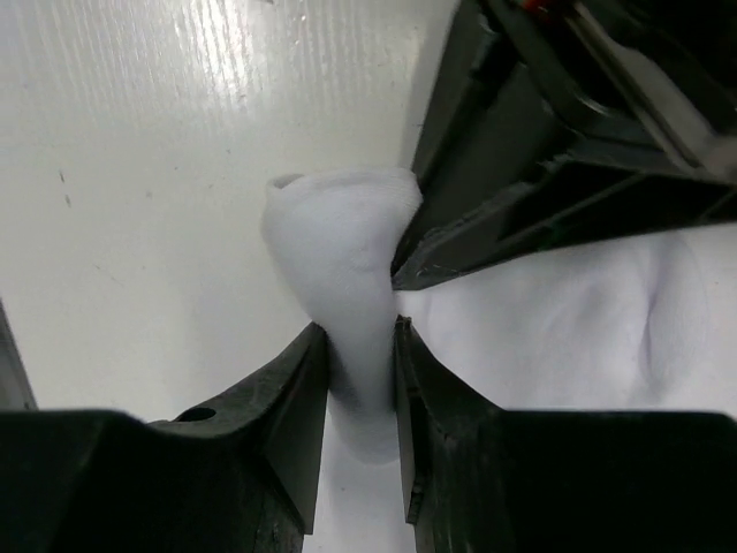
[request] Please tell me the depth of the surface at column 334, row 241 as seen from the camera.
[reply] ~12.5 cm
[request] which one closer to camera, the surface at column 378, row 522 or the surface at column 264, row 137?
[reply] the surface at column 264, row 137
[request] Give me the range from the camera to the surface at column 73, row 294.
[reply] ~16.0 cm
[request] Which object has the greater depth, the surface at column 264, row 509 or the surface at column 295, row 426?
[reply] the surface at column 295, row 426
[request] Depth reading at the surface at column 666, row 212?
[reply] ~11.8 cm
